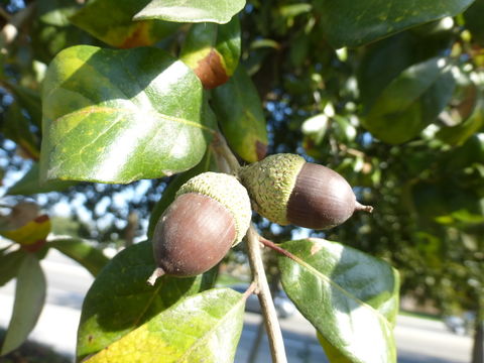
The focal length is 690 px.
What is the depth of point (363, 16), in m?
0.127
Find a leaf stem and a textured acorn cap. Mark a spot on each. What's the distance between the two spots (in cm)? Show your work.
Leaf stem: at (278, 249), depth ~ 13.4 cm
Textured acorn cap: at (224, 197), depth ~ 11.9 cm
Offset across the image ~ 1.5 cm
Depth offset = 13.4 - 11.9 = 1.5 cm
Distance = sqrt(offset across the image**2 + depth offset**2) = sqrt(1.5**2 + 1.5**2) = 2.1 cm
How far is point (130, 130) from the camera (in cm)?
11.8
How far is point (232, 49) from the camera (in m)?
0.138
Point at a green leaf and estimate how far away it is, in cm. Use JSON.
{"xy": [119, 116], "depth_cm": 11.8}
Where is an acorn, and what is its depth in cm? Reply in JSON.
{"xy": [298, 192], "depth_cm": 12.3}
